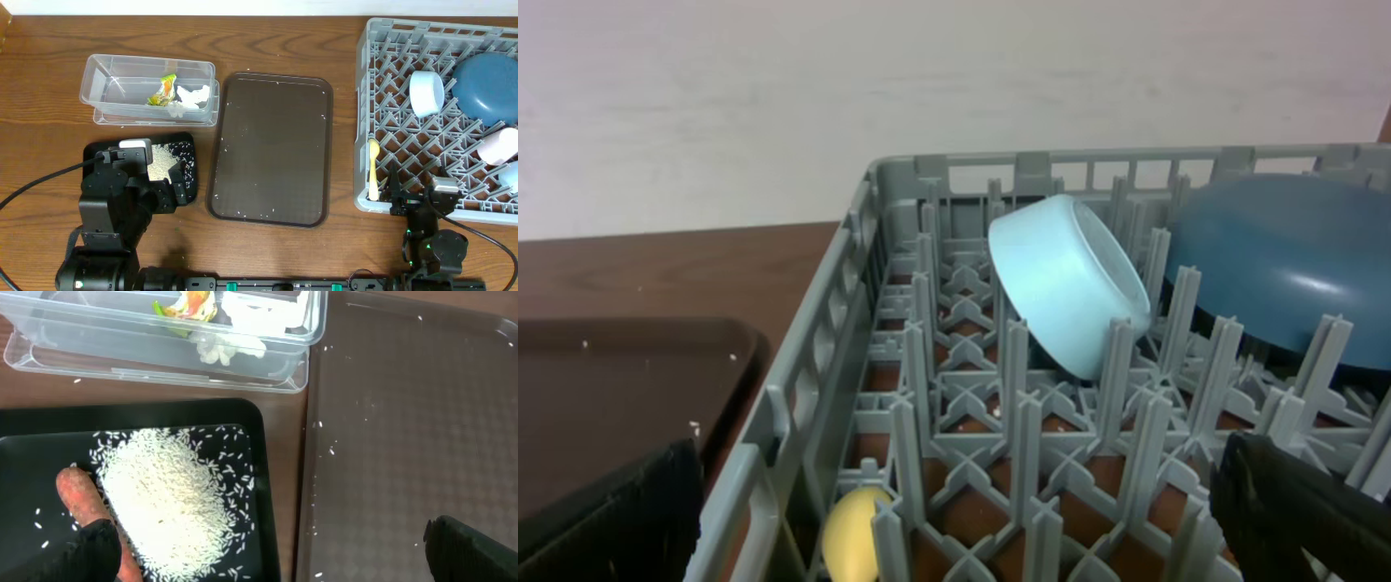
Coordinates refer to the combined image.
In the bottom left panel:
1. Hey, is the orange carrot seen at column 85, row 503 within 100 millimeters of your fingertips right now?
no
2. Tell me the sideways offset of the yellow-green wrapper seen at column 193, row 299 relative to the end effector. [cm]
left 9.1
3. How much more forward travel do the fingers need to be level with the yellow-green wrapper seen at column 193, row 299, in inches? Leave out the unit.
14.1
